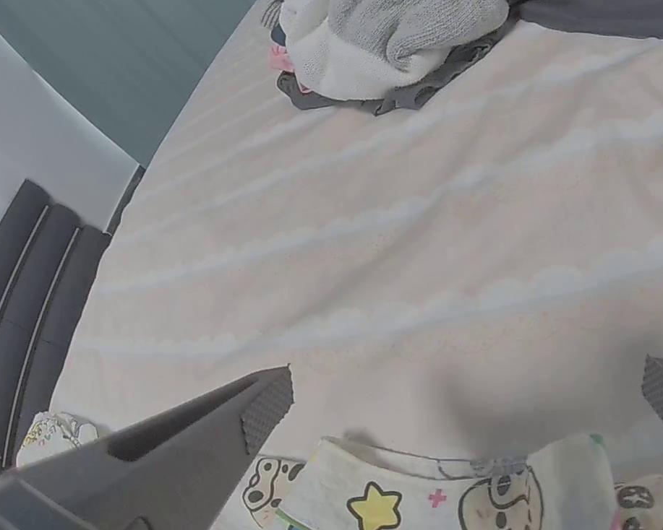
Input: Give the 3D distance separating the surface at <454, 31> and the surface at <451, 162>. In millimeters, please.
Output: 106
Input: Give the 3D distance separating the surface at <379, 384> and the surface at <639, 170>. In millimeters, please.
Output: 175
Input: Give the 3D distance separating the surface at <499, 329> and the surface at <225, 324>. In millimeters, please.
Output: 206
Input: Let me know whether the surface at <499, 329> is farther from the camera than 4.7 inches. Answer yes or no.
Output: Yes
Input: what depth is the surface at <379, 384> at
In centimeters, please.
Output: 19.2
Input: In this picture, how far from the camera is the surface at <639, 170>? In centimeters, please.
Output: 14.1
